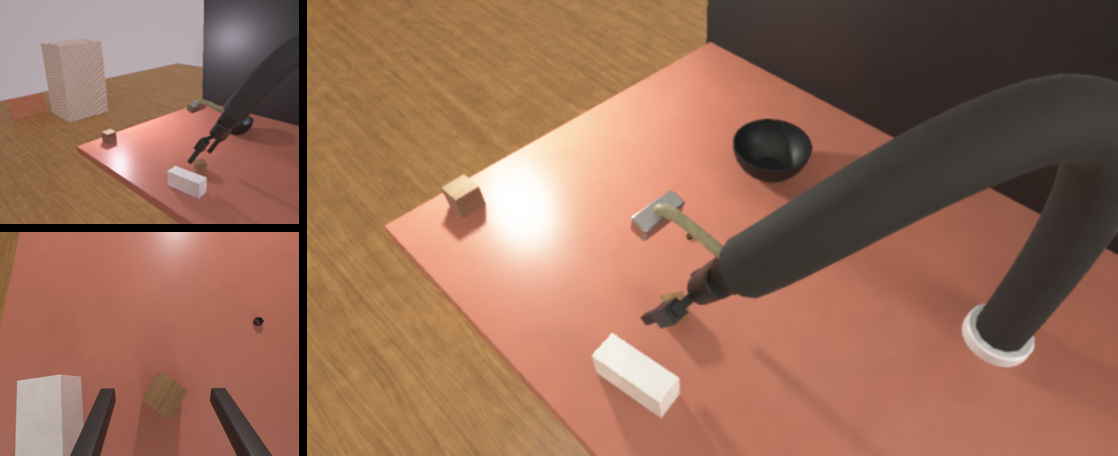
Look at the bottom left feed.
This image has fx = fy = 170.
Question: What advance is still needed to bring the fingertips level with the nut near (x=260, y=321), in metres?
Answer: 0.085

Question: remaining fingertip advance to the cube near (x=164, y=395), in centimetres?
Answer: 1.3

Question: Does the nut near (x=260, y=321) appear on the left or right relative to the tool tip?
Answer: right

